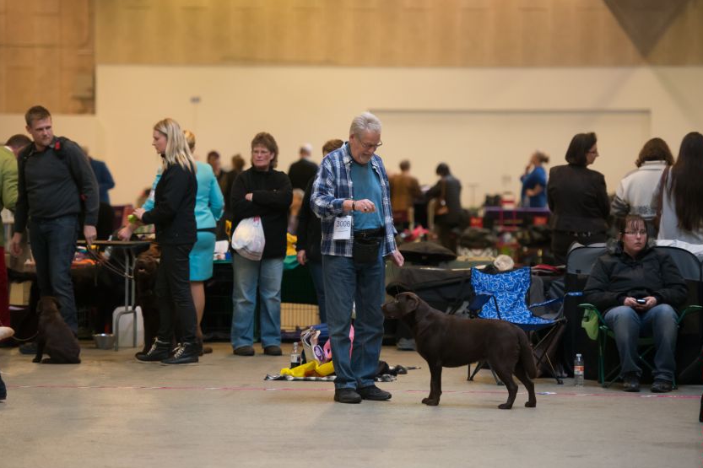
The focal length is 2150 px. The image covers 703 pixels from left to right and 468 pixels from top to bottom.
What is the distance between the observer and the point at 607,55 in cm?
3589

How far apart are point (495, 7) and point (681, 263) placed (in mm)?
22739

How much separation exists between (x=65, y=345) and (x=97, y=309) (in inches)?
123

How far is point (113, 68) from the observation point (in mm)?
35880

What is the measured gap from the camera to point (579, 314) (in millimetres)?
13830

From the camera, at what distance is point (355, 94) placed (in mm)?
36159

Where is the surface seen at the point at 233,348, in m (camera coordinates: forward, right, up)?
(16.17, -0.89, -0.86)

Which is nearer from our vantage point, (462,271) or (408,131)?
(462,271)

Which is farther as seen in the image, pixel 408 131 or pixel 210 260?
pixel 408 131

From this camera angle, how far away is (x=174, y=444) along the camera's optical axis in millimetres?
9373

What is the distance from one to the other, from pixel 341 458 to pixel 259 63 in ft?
90.6

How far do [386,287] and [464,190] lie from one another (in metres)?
20.2

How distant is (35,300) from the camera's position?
56.4ft

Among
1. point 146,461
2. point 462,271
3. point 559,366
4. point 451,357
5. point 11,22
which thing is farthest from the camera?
point 11,22

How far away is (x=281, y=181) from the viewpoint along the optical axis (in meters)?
15.9

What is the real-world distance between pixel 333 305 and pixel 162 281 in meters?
3.43

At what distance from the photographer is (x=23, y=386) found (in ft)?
41.5

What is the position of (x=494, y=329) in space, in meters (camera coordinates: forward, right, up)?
(11.51, 0.76, -0.51)

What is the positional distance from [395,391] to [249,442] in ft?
10.3

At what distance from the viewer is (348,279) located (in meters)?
11.5

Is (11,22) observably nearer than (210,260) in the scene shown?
No

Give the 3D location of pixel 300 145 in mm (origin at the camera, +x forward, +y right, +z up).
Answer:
(36157, -864, 1487)

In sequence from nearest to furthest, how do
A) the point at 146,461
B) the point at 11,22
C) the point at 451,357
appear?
the point at 146,461 → the point at 451,357 → the point at 11,22
